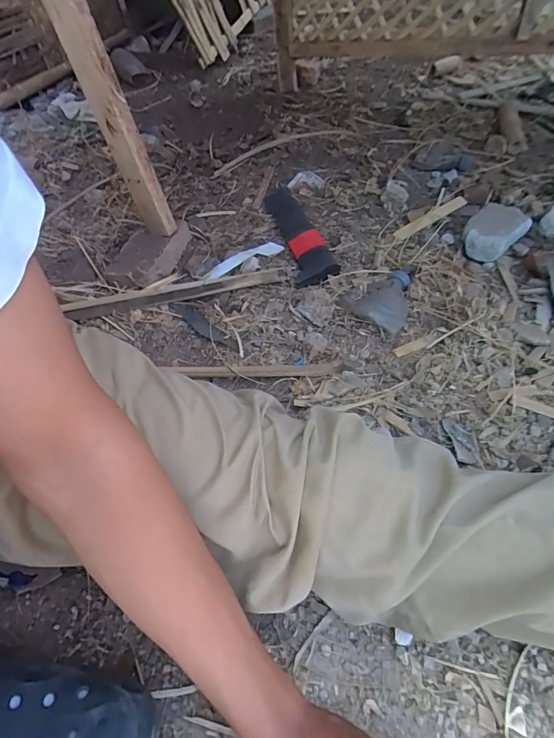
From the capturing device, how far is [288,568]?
12.53 inches

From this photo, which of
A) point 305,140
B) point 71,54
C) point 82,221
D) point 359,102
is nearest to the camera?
point 71,54

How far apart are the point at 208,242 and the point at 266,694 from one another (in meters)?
0.680

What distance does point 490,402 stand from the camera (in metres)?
0.513

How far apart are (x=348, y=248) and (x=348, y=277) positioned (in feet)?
0.322

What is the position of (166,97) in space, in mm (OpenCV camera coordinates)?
(-315, -775, 1152)

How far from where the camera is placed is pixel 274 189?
871 mm

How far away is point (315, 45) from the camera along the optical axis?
3.603 ft

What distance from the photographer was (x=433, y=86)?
3.776ft

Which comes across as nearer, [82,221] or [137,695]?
[137,695]

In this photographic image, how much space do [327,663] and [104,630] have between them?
0.221m

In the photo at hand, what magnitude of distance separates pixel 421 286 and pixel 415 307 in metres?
0.051

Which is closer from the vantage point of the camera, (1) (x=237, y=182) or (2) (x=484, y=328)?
(2) (x=484, y=328)

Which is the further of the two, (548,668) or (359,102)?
(359,102)

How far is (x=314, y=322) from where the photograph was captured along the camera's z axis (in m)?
0.629

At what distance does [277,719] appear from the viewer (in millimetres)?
296

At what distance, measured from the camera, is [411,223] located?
77.2 centimetres

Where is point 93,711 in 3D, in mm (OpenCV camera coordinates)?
(-144, 268, 317)

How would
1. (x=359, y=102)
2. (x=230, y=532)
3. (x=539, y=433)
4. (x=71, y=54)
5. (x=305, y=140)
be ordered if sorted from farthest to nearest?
1. (x=359, y=102)
2. (x=305, y=140)
3. (x=71, y=54)
4. (x=539, y=433)
5. (x=230, y=532)

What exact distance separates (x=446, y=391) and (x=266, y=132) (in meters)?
0.793

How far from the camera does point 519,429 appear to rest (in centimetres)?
49.0

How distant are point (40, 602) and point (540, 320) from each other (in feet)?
2.407

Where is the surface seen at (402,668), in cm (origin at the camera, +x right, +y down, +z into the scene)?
(11.3, 26.9, 36.2)
